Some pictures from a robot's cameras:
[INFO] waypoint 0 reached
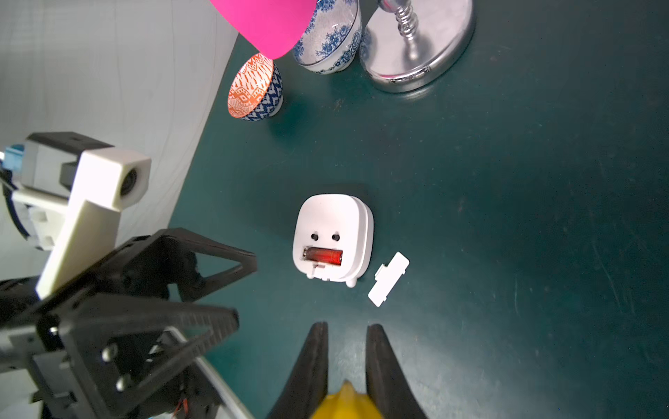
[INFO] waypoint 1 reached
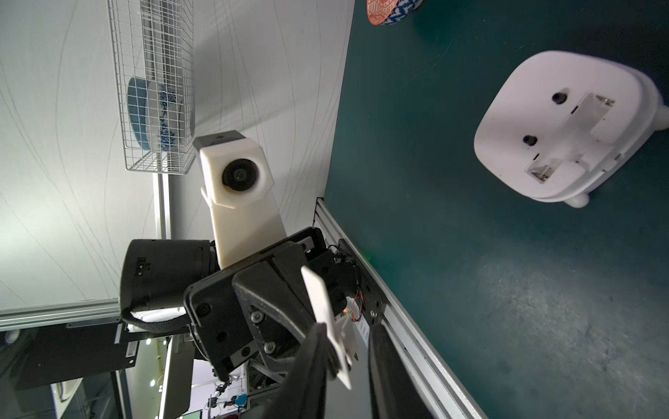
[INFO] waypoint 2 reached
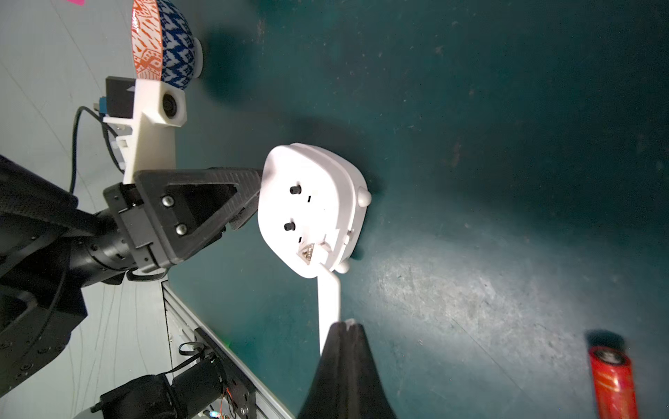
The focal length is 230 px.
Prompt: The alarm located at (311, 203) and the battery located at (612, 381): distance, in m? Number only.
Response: 0.178

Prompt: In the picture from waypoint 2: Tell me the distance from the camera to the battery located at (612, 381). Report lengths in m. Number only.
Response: 0.108

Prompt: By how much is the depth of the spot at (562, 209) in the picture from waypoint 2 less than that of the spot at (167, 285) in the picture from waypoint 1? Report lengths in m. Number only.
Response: 0.052

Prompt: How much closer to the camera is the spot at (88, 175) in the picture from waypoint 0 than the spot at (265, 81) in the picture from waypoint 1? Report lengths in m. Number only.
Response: 0.426

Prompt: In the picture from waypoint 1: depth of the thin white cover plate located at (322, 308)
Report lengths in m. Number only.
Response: 0.105

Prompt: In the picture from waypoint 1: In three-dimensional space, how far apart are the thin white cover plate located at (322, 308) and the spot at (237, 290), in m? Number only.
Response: 0.058

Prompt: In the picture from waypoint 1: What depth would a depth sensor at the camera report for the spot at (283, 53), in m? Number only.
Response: 0.543

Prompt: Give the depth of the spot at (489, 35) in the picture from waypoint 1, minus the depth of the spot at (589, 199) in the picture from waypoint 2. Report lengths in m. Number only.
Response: 0.136

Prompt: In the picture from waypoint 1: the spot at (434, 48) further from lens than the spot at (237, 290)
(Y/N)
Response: Y

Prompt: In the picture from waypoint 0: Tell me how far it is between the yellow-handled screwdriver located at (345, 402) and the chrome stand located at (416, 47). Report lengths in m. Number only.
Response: 0.341

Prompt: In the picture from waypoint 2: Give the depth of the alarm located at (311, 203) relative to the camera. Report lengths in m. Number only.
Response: 0.173

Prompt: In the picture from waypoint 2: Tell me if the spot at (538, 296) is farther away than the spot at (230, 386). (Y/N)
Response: N

